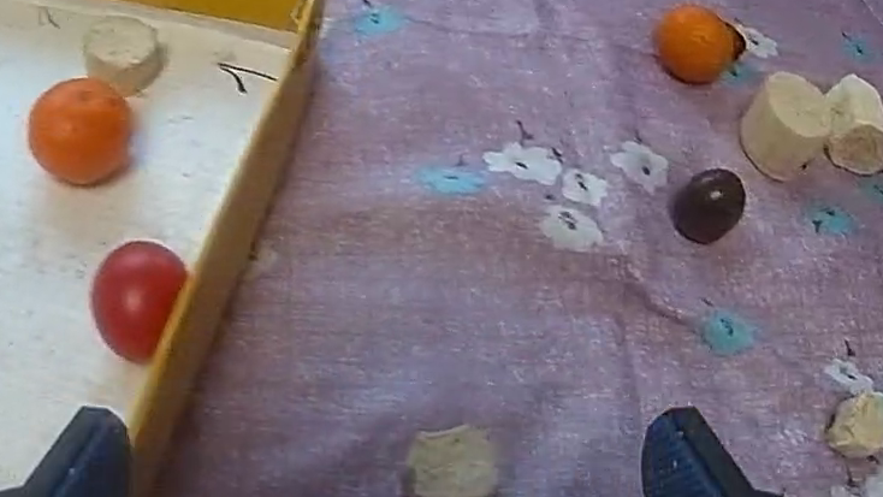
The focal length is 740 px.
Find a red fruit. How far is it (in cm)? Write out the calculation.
Pixel: (137, 284)
Endpoints: (110, 347), (156, 243)
Span in pixels = √((156 − 110)² + (347 − 243)²) = 114 px
True span ≈ 3.0 cm
Distance = focal length × true span ÷ span in pixels = 740 × 3.0 ÷ 114 = 19.5 cm
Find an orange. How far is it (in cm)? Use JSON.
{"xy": [83, 120], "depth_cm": 21.7}
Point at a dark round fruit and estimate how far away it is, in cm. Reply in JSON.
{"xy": [711, 202], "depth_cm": 24.0}
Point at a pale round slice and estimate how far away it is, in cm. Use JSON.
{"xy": [124, 49], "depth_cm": 25.6}
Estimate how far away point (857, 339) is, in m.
0.230
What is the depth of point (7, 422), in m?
0.180
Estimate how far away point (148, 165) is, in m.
0.243
